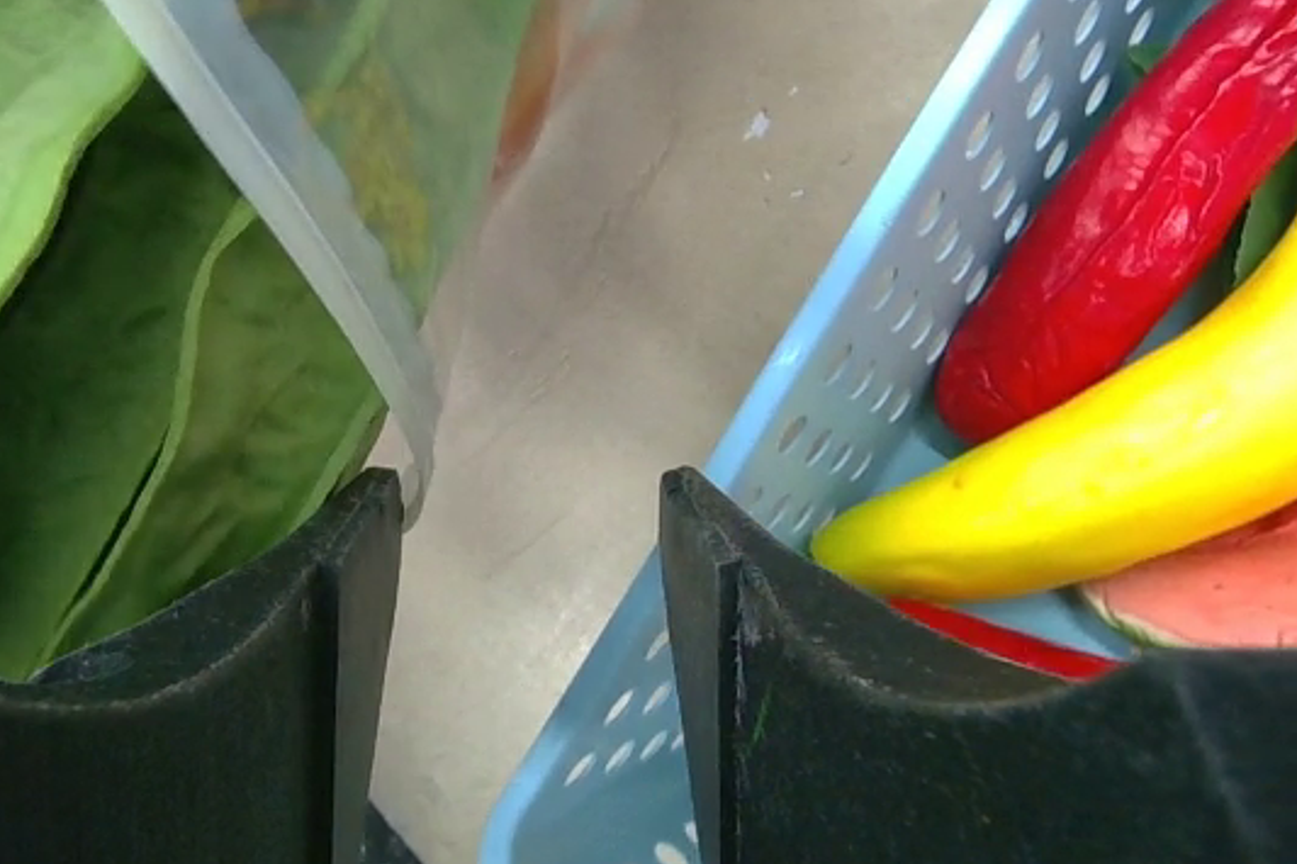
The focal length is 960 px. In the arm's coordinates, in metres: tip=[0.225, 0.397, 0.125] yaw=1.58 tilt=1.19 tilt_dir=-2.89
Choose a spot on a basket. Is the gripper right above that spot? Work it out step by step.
Basket: pixel (587, 848)
Going straight down, the gripper lands at: (756, 533)
Error right in the image ≈ -0.018 m
Error up in the image ≈ -0.064 m
Image right, in the arm's axes = (cos(yaw), sin(yaw)) = (cos(1.58), sin(1.58)) = (-0.009, 1.000)
Image up, in the arm's axes = (-sin(yaw), cos(yaw)) = (-1.000, -0.009)
Move = error right × image right + error up × image up = -0.018 × (-0.009, 1.000) + (-0.064) × (-1.000, -0.009) = (0.064, -0.017) m
Goal = tip + move = (0.225, 0.397) + (0.064, -0.017) = (0.289, 0.380) m
Length of the move = √(0.064² + (-0.017)²) = 0.066 m
Lined up (within 0.02 m)? 0.066 ≥ 0.02, so no
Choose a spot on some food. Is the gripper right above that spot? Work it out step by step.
Food: pixel (1140, 215)
Going straight down, the gripper lands at: (756, 533)
Error right in the image ≈ 0.088 m
Error up in the image ≈ 0.049 m
Image right, in the arm's axes = (cos(yaw), sin(yaw)) = (cos(1.58), sin(1.58)) = (-0.009, 1.000)
Image up, in the arm's axes = (-sin(yaw), cos(yaw)) = (-1.000, -0.009)
Move = error right × image right + error up × image up = 0.088 × (-0.009, 1.000) + 0.049 × (-1.000, -0.009) = (-0.050, 0.088) m
Goal = tip + move = (0.225, 0.397) + (-0.050, 0.088) = (0.175, 0.485) m
Length of the move = √((-0.050)² + 0.088²) = 0.101 m
Lined up (within 0.02 m)? 0.101 ≥ 0.02, so no
